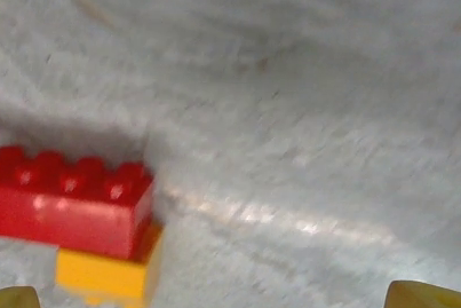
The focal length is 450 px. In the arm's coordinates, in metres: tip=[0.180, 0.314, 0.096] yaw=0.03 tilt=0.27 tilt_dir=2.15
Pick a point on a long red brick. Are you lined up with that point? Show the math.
Long red brick: at (53, 199)
Going straight down, the gripper lands at: (242, 186)
Error right in the picture ≈ -0.060 m
Error up in the picture ≈ 0.005 m, ignoring height (the point only appears below the landing spot because of the viewpoint)
Picture right, in the arm's axes = (cos(yaw), sin(yaw)) = (cos(0.03), sin(0.03)) = (1.000, 0.030)
Picture up, in the arm's axes = (-sin(yaw), cos(yaw)) = (-0.030, 1.000)
Move = error right × picture right + error up × picture up = -0.060 × (1.000, 0.030) + 0.005 × (-0.030, 1.000) = (-0.060, 0.003) m
Target = tip + move = (0.180, 0.314) + (-0.060, 0.003) = (0.120, 0.317) m
Length of the move = √((-0.060)² + 0.003²) = 0.060 m
Lined up (within 0.02 m)? 0.060 ≥ 0.02, so no
